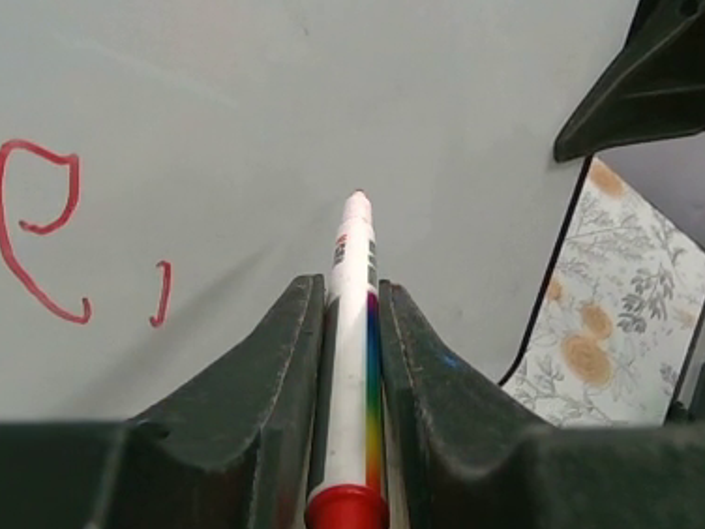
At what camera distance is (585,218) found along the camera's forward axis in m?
0.59

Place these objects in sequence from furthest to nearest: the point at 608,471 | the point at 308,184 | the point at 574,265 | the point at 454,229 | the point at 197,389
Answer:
the point at 574,265 → the point at 454,229 → the point at 308,184 → the point at 197,389 → the point at 608,471

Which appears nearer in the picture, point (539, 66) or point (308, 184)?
point (308, 184)

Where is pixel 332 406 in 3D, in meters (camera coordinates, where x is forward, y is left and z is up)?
(0.107, 0.003, -0.020)

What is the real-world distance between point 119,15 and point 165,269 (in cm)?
7.6

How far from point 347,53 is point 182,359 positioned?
0.363ft

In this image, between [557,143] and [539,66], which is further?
[557,143]

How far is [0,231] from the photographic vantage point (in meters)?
0.18

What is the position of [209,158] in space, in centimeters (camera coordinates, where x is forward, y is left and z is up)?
(20.7, 4.1, 3.0)

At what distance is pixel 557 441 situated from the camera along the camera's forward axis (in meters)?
0.03

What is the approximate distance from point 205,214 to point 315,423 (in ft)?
0.40

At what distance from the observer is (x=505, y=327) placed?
0.38 m

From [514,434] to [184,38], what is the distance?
14.5cm

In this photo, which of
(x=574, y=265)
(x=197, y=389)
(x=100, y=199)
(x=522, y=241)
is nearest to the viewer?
(x=197, y=389)

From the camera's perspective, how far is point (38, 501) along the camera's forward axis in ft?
0.10

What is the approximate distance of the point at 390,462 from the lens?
0.313 ft

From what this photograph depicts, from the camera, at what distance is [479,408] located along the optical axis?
0.08 meters

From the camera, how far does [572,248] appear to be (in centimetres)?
55.7

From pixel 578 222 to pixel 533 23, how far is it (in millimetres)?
340

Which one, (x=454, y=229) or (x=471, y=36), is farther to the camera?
(x=454, y=229)

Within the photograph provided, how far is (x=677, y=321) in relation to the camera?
0.57 metres

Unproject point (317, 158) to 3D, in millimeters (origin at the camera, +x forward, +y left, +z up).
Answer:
(234, 11, 34)

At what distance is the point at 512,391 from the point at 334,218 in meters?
0.23
